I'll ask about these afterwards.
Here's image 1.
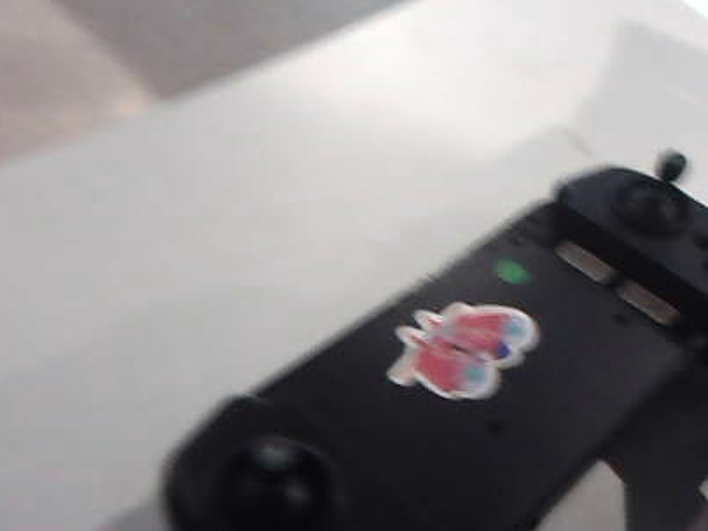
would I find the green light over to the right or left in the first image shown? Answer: Right
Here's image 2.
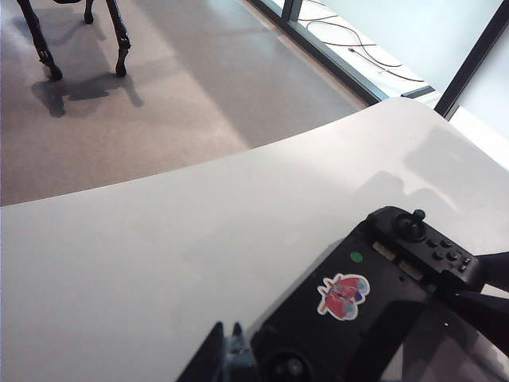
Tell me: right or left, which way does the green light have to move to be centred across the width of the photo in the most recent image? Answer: Left
